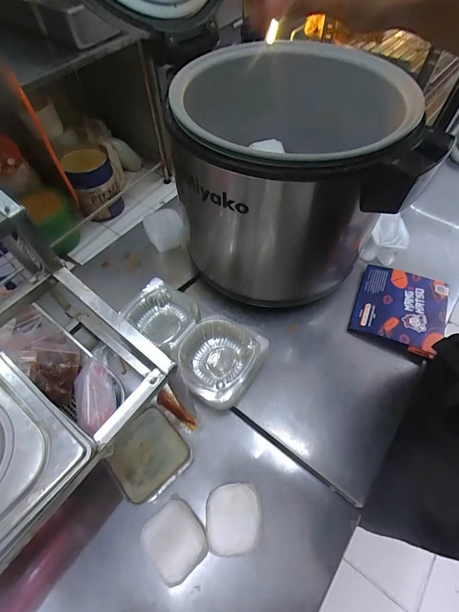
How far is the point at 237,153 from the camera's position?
35.9 cm

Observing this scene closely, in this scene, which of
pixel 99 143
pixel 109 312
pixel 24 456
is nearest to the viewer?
pixel 24 456

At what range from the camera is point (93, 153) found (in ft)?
5.617

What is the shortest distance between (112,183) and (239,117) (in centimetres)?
135.9

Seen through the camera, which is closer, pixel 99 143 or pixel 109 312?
pixel 109 312

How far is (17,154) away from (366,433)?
73.55 inches

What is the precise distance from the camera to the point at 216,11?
0.481 metres

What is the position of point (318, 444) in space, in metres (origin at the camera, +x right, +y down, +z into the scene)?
(0.144, 0.226, 0.493)

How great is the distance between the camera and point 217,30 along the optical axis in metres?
0.511

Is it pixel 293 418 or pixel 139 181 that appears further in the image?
pixel 139 181

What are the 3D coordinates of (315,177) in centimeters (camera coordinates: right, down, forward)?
(10.3, -15.3, 36.2)

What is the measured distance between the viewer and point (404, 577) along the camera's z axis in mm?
1041

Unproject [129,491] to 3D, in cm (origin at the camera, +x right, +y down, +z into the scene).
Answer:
(-13.4, 25.0, 40.9)

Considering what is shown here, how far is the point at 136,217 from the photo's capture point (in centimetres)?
189.2

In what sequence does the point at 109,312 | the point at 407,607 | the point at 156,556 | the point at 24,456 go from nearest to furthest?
the point at 24,456 < the point at 109,312 < the point at 156,556 < the point at 407,607

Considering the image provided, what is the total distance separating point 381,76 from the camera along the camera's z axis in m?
0.553

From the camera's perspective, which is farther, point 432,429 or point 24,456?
point 432,429

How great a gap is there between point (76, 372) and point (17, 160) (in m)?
1.567

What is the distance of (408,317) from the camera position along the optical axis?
57.7 centimetres

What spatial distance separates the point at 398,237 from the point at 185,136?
52.1 centimetres

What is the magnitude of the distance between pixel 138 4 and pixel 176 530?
0.707 meters

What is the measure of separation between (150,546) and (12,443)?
0.239 metres

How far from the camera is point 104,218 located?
1750 millimetres
